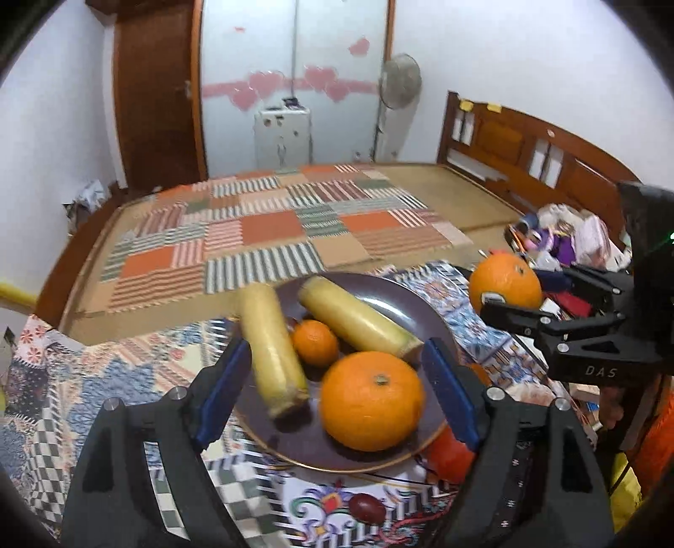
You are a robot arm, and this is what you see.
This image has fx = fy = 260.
sensor-to-point at <275, 378> distance	15.6 centimeters
the point at <138, 347> camera distance	20.6 centimeters
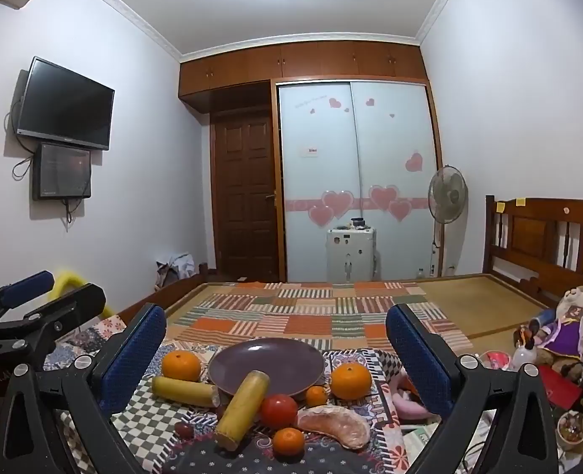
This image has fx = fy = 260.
sensor-to-point at <297, 85> distance	218.8 centimeters
the point at <195, 131> camera distance	276.5 centimeters
